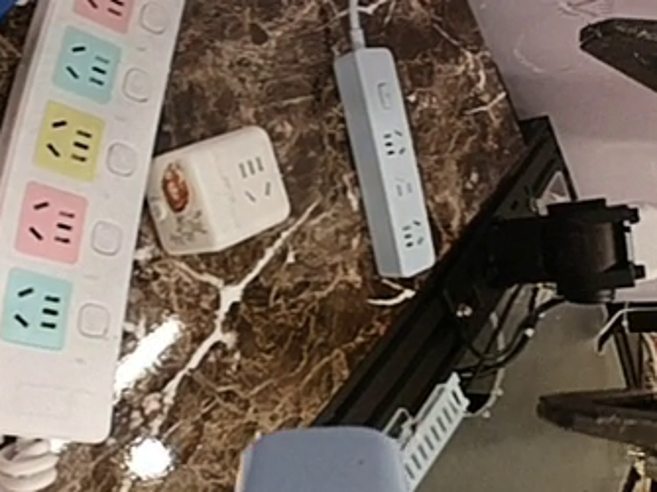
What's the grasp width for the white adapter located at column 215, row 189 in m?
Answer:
about 0.076 m
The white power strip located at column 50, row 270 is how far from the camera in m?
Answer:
about 0.305 m
